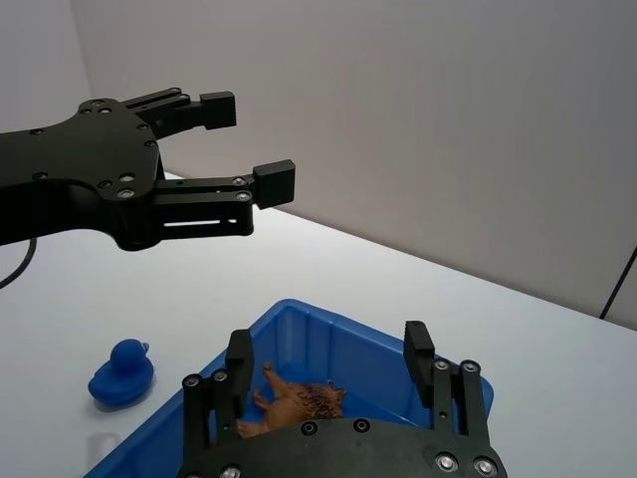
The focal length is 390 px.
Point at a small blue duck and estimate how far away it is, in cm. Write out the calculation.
Pixel: (120, 372)
Edge pixels: (106, 362), (147, 392)
Size in the image = √((147 - 106)² + (392 - 362)²) = 51 px
Physical size ≈ 4.3 cm
Distance from the camera = focal length · physical size / size in the image = 390 · 4.3 / 51 = 32.9 cm
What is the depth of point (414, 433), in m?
0.102
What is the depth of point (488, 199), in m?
0.463
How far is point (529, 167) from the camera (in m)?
0.425
